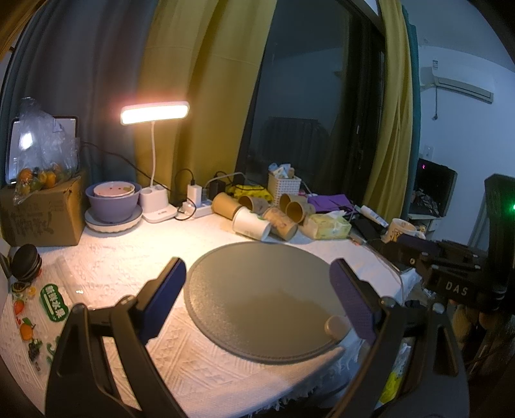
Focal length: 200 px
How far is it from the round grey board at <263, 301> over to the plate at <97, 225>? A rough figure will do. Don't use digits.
Forty-one centimetres

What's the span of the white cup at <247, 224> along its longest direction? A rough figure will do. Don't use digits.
Ten centimetres

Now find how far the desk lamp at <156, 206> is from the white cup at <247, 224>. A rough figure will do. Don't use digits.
Twenty-seven centimetres

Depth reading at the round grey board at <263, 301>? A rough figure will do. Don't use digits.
Thirty centimetres

